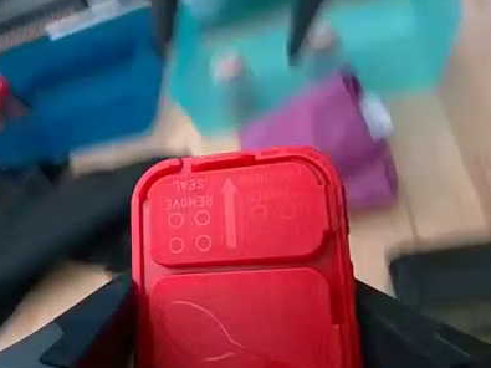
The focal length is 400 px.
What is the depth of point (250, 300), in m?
0.082
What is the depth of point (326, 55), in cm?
34.3
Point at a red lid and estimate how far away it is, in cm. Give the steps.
Pixel: (168, 220)
Edge pixels: (136, 299), (354, 294)
Apparent span = √((354 - 136)² + (299 - 294)²) = 218 px
Physical span ≈ 4.6 cm
Depth = focal length × physical span / apparent span = 400 × 4.6 / 218 = 8.4 cm
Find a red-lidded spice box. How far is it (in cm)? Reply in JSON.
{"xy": [247, 295], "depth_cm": 8.3}
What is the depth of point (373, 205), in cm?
31.6
